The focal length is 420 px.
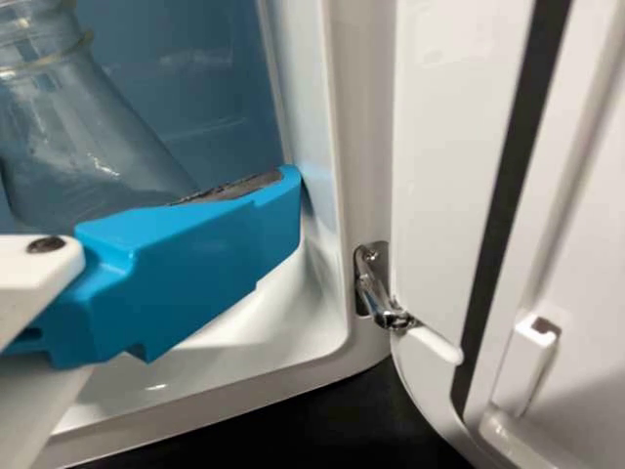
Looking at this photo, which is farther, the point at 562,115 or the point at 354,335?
the point at 354,335

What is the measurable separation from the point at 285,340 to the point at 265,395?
24 mm

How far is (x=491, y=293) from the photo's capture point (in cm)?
10.2

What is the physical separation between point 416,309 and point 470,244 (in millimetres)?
36

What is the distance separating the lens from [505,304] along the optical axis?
100mm

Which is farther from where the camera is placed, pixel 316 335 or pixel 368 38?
pixel 316 335

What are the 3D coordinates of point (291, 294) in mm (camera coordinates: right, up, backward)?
(-8, -27, -193)

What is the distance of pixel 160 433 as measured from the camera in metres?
0.17

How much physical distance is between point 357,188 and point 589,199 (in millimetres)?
59

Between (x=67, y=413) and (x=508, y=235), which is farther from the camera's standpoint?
(x=67, y=413)

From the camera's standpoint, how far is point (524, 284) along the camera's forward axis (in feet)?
0.31

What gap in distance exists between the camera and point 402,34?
90 mm

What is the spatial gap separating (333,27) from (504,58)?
1.55 inches

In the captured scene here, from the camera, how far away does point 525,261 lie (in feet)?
0.30

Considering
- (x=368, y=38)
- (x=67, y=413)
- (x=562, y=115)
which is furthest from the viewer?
(x=67, y=413)

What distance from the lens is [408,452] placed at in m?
0.16

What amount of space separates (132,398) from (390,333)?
0.336ft

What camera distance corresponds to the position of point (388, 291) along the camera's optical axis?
0.465 feet

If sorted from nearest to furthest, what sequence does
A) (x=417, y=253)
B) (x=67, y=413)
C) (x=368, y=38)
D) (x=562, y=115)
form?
(x=562, y=115), (x=368, y=38), (x=417, y=253), (x=67, y=413)

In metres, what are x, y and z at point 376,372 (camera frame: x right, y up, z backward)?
(0.029, -0.059, -0.184)

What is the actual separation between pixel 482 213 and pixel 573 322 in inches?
1.24

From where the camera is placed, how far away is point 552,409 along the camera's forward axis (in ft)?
0.37

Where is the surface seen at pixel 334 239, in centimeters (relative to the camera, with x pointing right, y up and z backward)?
(0.9, -0.2, -14.4)
